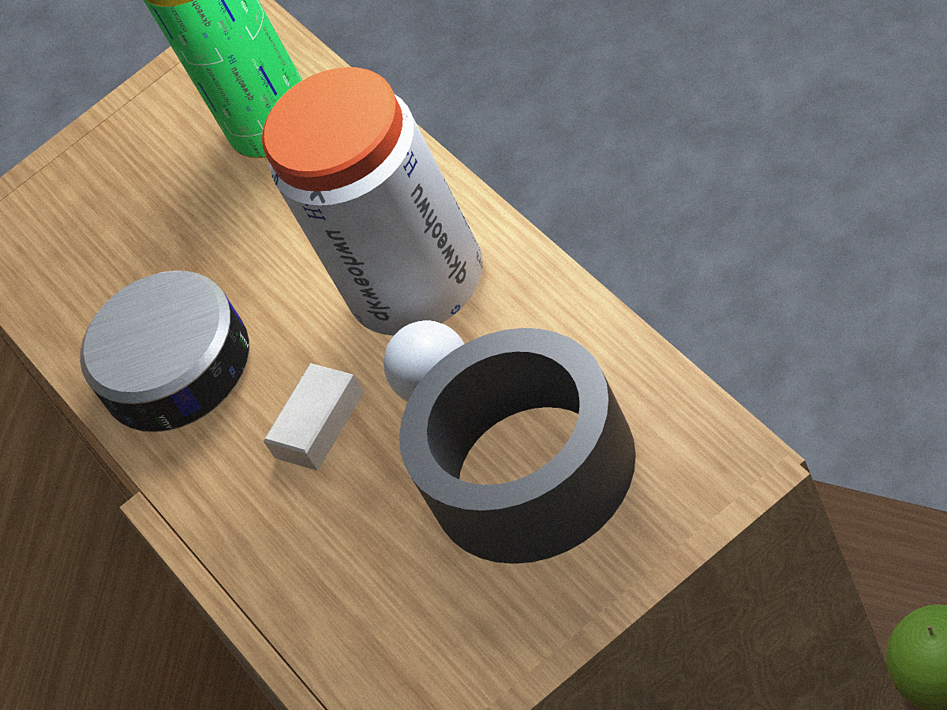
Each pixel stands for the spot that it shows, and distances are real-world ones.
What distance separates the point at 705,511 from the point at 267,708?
744 mm

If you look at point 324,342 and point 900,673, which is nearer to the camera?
point 324,342

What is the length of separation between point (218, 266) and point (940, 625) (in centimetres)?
63.8

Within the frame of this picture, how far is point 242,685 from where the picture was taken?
1857 millimetres

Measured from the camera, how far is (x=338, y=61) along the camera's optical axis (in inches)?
58.34

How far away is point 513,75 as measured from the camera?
3639 millimetres

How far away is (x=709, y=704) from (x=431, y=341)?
0.224 m

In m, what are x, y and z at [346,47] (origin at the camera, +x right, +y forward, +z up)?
(-0.185, 3.781, 0.447)

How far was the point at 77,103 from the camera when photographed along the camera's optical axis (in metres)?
3.896

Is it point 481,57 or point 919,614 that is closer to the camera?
point 919,614

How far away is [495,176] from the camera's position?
3.537 m

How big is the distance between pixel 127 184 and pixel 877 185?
1.974 metres

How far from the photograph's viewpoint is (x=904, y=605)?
6.201 ft

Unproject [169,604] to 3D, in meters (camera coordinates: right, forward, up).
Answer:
(-0.206, 1.758, -0.169)

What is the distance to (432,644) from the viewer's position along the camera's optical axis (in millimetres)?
1227

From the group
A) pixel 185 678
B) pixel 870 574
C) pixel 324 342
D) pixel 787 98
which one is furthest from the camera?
pixel 787 98

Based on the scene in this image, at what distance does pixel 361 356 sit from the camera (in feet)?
4.416
